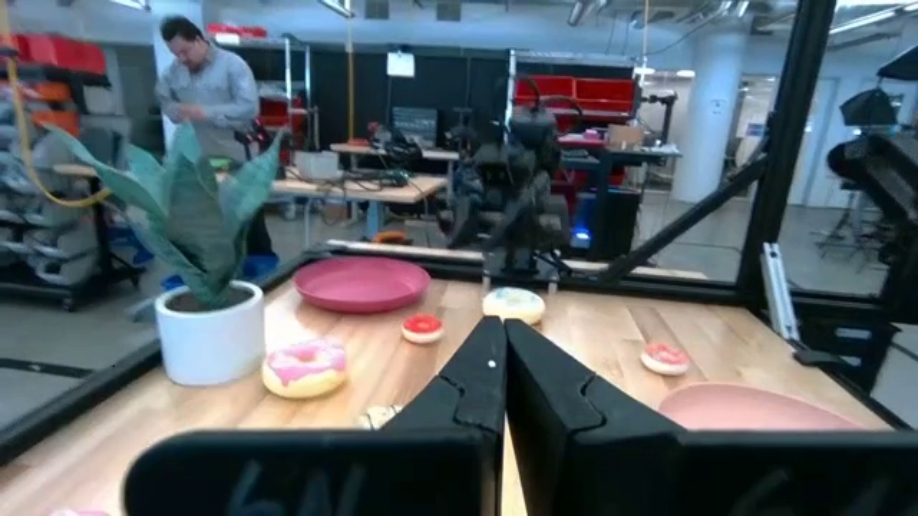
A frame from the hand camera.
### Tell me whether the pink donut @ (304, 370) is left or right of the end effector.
left

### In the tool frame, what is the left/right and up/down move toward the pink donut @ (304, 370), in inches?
left 6.2, down 7.3

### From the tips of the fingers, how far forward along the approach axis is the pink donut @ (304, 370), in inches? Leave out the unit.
10.8

